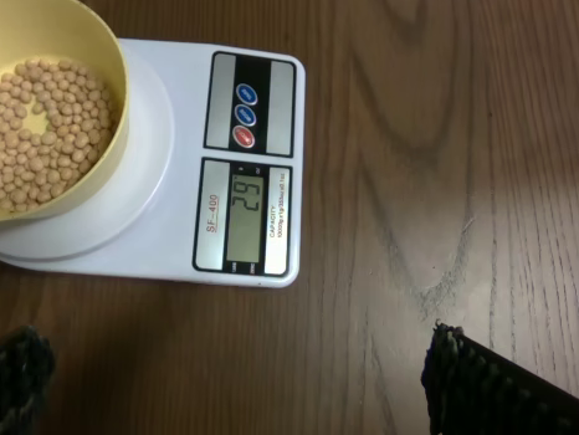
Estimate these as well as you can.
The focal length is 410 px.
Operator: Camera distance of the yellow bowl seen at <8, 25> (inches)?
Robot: The depth is 8.4in.
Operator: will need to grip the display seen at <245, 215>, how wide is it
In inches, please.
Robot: 0.8in wide.
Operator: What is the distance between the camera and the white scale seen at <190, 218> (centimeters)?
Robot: Looks like 23.6cm.
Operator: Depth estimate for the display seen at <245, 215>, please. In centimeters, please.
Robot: Depth: 24.0cm.
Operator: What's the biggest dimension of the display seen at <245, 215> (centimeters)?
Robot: It comes to about 5.1cm.
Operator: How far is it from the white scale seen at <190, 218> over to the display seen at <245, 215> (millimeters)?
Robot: I get 32mm.
